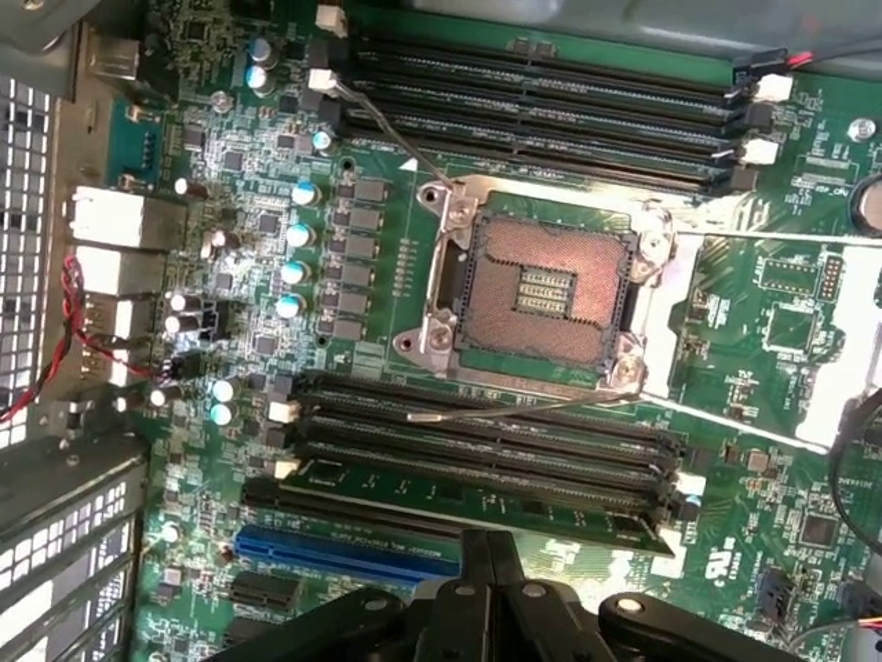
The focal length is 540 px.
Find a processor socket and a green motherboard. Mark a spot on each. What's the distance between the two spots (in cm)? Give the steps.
Processor socket: at (546, 286), depth ≈ 20.2 cm
Green motherboard: at (758, 323), depth ≈ 20.0 cm
Offset across the image ≈ 8.0 cm
Depth offset = 20.2 − 20.0 = 0.2 cm
Distance = √(offset across the image² + depth offset²) = √(8.0² + 0.2²) = 8.0 cm
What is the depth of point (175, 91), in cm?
20.0
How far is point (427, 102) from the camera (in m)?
0.194
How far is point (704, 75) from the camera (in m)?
0.189
